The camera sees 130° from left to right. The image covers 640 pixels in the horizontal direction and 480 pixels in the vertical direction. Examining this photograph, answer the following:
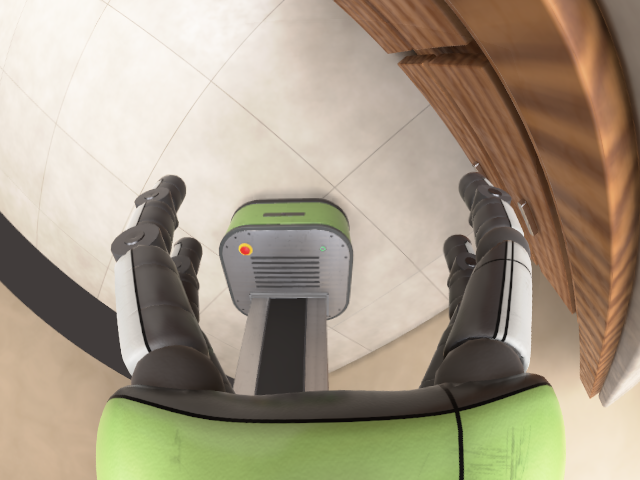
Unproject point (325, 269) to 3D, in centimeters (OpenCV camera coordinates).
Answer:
(1.9, 10.0, 95.5)

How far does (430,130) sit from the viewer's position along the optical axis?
0.917m

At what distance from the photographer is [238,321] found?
1.505 meters

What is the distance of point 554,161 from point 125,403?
273 millimetres

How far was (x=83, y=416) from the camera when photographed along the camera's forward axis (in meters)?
1.532

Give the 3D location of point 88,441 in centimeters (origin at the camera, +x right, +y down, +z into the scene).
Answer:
(-204.2, 177.7, 141.2)

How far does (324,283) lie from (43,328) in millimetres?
2854

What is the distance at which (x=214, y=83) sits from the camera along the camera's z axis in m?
0.815

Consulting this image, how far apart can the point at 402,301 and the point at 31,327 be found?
126.90 inches

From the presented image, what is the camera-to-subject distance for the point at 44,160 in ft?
2.948

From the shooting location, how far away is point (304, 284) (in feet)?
3.260

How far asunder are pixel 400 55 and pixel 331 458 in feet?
3.324

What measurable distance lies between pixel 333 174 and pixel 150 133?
2.414 feet

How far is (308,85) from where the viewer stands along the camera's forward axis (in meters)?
0.835

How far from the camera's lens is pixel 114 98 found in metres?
0.799

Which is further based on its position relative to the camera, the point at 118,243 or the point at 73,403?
the point at 73,403

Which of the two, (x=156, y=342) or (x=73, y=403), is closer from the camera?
(x=156, y=342)

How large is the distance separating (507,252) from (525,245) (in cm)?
1.3

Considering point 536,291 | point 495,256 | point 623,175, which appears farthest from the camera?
point 536,291

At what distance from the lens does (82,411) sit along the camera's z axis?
1555 mm

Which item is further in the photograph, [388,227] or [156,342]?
[388,227]

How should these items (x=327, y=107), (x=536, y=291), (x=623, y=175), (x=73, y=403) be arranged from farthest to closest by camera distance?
(x=73, y=403)
(x=536, y=291)
(x=327, y=107)
(x=623, y=175)

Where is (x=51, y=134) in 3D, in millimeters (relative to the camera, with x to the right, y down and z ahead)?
(-1275, -501, 833)
